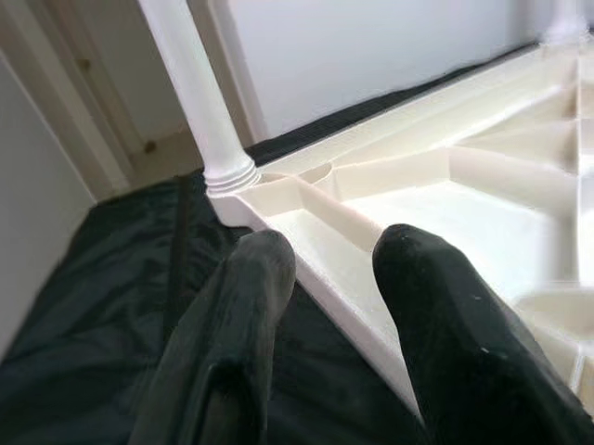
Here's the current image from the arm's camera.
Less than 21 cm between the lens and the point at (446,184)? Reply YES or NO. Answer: NO
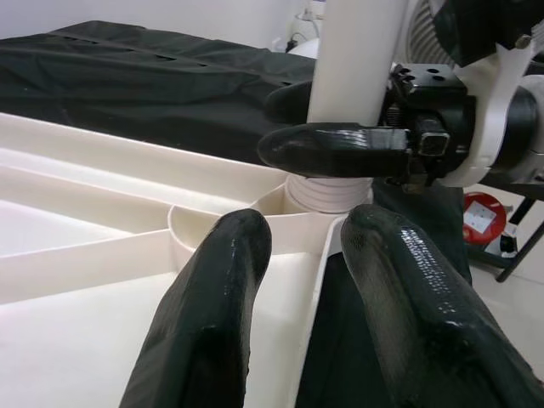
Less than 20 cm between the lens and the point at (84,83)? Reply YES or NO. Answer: NO
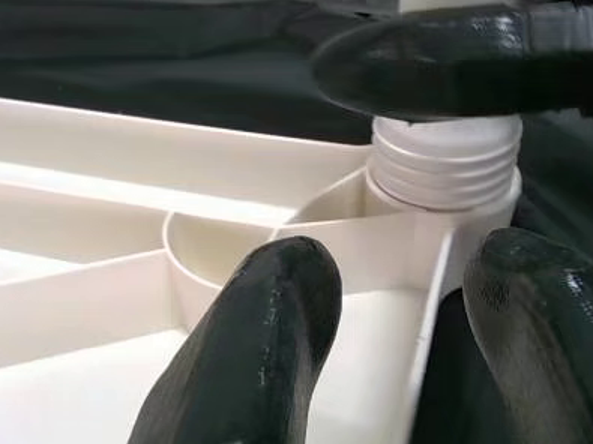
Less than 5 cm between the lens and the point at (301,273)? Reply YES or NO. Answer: NO
